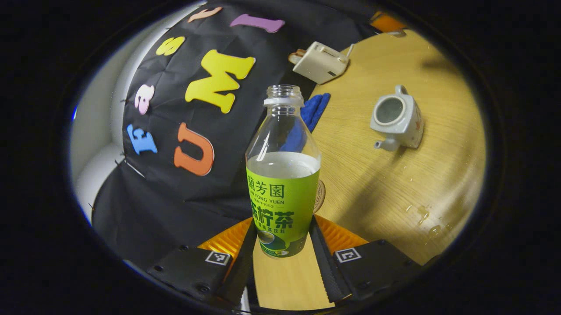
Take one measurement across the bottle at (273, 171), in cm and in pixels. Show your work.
Actual size ≈ 5.0 cm
Edge pixels: (246, 171), (318, 171)
Size in the image = 318 - 246 = 72 px
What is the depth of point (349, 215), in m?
0.17
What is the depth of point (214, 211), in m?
0.79
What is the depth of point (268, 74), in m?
0.52
